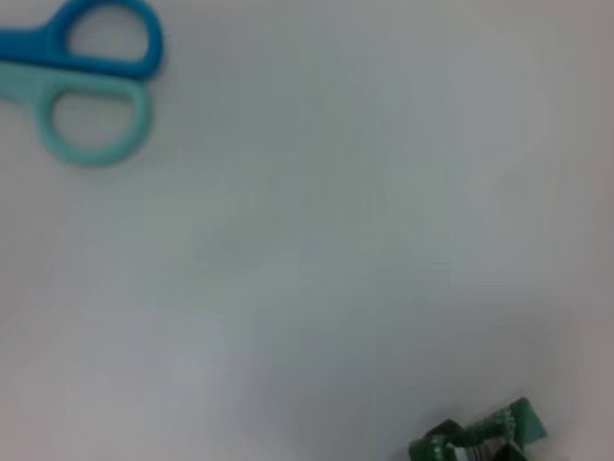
**Find the distance between the point at (328, 43) and the camera.**
About 22.1 centimetres.

**What distance separates the point at (418, 400) from the camera?**
The point at (418, 400) sits about 20.6 centimetres away.

**I'm checking: the point at (78, 398) further than 30 centimetres from the camera? (Y/N)**
N

**I'd like to know the distance between the point at (282, 152) and the point at (371, 222).**
Just about 3.4 centimetres.

**What's the camera's distance to the point at (282, 152)?**
I'd say 21.7 centimetres.

